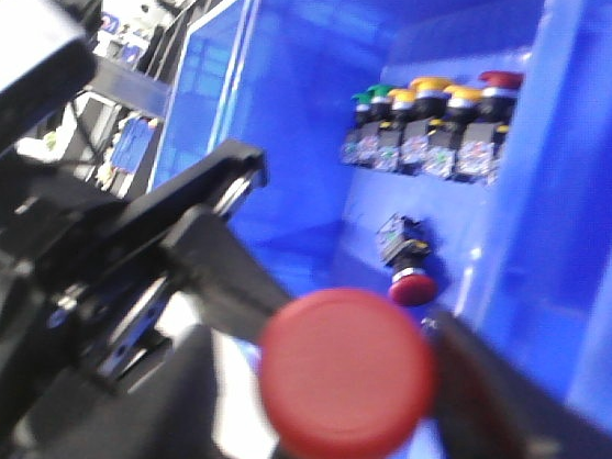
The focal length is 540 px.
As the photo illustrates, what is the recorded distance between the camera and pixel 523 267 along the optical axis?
181 millimetres

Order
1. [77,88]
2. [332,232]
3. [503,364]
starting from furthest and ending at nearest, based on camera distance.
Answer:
[332,232] > [77,88] > [503,364]

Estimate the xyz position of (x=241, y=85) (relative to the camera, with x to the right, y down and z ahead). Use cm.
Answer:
(-6.7, -14.9, 55.4)

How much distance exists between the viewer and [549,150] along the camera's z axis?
0.576 ft

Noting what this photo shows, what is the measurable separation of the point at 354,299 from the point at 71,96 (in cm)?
10.7

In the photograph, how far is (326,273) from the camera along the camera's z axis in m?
0.626

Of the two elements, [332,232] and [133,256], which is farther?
[332,232]

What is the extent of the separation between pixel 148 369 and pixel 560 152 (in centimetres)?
15.4

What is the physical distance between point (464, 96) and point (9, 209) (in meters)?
0.349

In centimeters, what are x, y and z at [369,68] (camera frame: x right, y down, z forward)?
(7.3, -18.3, 60.6)

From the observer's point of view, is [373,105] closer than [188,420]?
No

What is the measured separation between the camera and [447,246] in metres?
0.444

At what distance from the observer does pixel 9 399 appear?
0.151 meters

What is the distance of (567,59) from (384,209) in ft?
1.234

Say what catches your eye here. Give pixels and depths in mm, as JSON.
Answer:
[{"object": "lone red-capped button", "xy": [407, 261], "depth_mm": 460}, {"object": "blue crate", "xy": [295, 101], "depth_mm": 580}]

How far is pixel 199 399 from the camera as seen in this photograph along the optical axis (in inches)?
3.86

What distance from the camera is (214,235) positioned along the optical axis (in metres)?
0.167

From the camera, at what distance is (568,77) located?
0.172 meters
